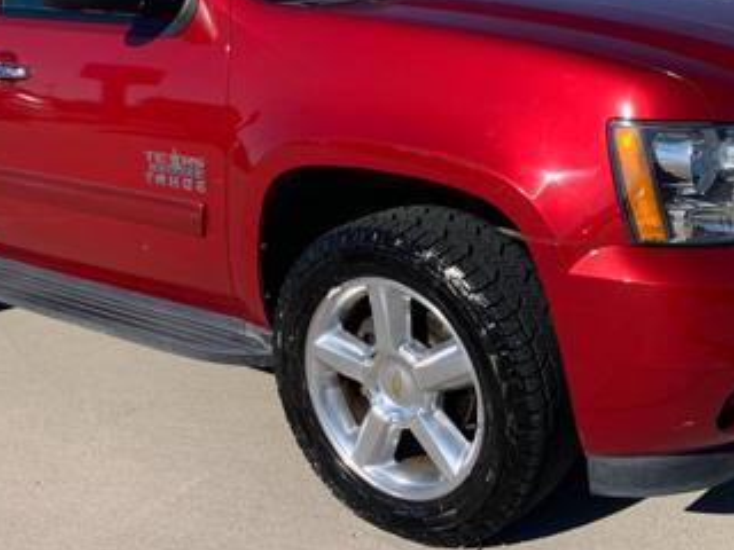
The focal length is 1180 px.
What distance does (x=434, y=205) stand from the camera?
3.01 meters

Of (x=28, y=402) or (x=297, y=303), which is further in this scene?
(x=28, y=402)

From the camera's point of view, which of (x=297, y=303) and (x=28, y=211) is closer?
(x=297, y=303)

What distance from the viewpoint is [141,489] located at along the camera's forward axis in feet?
11.6

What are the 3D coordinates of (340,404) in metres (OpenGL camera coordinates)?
(-0.07, -0.35, -3.25)

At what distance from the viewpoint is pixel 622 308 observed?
255 centimetres

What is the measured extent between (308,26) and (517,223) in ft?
2.68

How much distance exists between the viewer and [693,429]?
8.72ft

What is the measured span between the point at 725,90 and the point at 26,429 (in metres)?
2.57

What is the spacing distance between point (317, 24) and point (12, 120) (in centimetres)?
132

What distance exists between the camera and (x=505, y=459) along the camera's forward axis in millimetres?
2833

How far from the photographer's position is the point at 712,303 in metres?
2.50

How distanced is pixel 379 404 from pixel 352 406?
21 centimetres

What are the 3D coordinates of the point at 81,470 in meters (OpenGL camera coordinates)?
(-0.87, -0.60, -3.67)

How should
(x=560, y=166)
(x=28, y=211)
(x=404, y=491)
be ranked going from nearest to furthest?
(x=560, y=166) < (x=404, y=491) < (x=28, y=211)

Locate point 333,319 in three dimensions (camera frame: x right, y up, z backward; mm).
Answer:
(-88, -117, -3139)

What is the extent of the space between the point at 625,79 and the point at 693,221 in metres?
0.34

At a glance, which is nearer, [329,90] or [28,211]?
[329,90]

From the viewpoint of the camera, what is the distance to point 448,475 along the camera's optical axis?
301cm

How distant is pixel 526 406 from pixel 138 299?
4.86ft

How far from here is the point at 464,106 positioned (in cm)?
269

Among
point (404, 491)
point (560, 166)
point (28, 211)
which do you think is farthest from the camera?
point (28, 211)

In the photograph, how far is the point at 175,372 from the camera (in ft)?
14.5
